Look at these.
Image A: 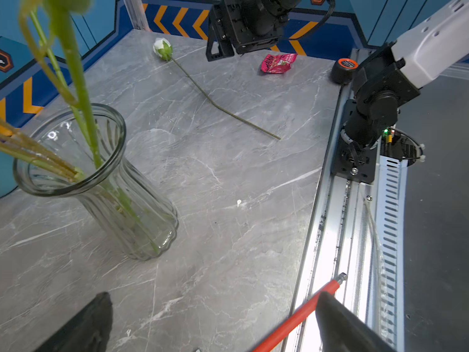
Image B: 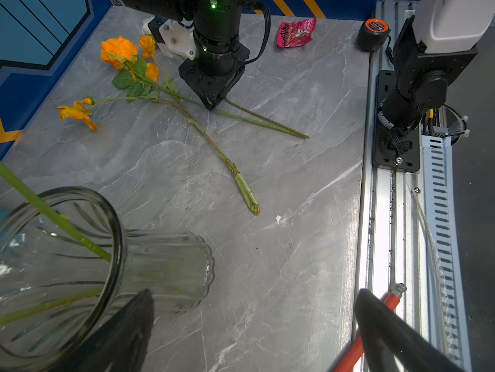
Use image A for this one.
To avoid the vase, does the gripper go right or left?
right
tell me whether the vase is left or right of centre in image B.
left
